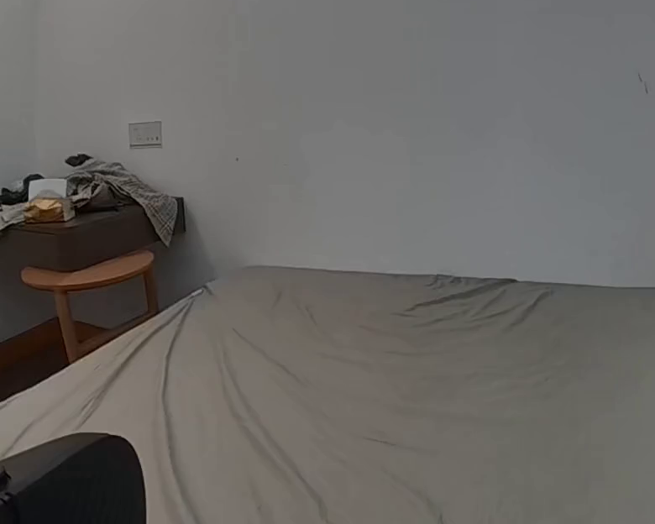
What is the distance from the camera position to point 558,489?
0.588 metres

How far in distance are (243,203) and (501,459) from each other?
4.318 ft

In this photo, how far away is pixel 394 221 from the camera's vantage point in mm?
1551

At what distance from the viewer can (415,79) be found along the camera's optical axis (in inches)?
55.29

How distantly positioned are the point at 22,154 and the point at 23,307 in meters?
0.719

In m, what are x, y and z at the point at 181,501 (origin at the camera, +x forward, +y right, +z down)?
(0.632, -0.221, 0.347)

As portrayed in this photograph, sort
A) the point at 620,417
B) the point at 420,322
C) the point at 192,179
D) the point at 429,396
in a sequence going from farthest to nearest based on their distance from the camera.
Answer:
the point at 192,179, the point at 420,322, the point at 429,396, the point at 620,417

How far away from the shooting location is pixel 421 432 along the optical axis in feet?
2.534

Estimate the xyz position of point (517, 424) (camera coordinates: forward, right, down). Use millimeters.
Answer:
(755, 316, 290)

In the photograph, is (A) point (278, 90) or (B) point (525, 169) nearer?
(B) point (525, 169)

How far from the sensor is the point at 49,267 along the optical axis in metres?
1.345

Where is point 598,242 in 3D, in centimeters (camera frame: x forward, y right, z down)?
(132.9, 84.2, -4.7)

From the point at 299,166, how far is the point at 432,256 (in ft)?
1.795

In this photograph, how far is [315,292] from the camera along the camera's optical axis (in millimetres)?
1469

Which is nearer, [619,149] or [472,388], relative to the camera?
[472,388]

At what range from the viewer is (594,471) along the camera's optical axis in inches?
23.81

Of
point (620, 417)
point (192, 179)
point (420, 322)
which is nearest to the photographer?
point (620, 417)

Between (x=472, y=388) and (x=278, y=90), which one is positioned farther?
(x=278, y=90)

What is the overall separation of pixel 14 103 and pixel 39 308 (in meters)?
0.977

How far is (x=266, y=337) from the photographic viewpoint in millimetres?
1172

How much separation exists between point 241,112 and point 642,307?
146.3cm

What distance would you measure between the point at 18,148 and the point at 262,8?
1390mm

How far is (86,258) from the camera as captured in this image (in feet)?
4.575
